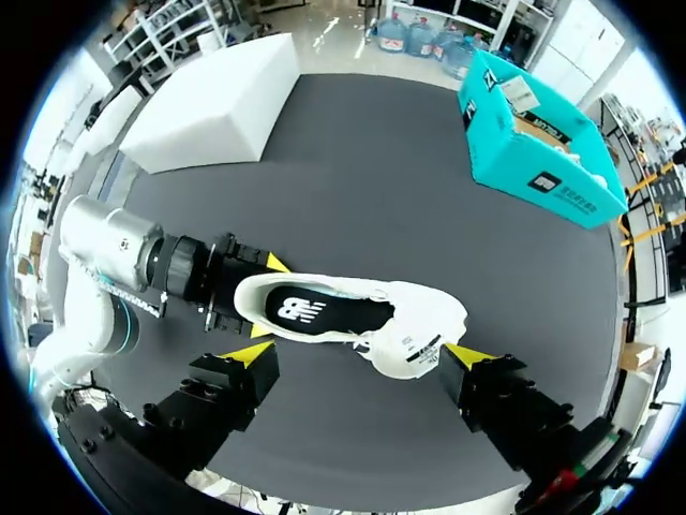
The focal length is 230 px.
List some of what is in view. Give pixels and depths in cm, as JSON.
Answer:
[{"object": "insole", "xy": [322, 313], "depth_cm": 28.1}]

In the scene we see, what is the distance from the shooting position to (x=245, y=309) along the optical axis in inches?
8.48

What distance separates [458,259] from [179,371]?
21.51 inches

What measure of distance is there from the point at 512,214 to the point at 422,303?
0.909 feet

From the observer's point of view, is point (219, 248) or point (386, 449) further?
point (386, 449)

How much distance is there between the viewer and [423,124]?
38.2 centimetres

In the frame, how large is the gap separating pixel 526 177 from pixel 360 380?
0.43 m

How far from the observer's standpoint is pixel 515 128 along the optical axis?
212 millimetres

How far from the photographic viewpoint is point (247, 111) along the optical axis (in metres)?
0.26

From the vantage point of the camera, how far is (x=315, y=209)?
34.5 centimetres

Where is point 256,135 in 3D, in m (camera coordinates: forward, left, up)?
(0.321, 0.181, 0.226)

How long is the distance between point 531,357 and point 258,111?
2.184 feet

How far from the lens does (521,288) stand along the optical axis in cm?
32.6

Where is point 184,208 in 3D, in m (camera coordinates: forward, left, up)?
(0.347, 0.354, 0.112)

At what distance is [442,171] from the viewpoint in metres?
0.36

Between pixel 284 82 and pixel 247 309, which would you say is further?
pixel 284 82

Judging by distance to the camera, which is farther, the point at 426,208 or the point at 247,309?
the point at 426,208

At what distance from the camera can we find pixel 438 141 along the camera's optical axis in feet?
1.23
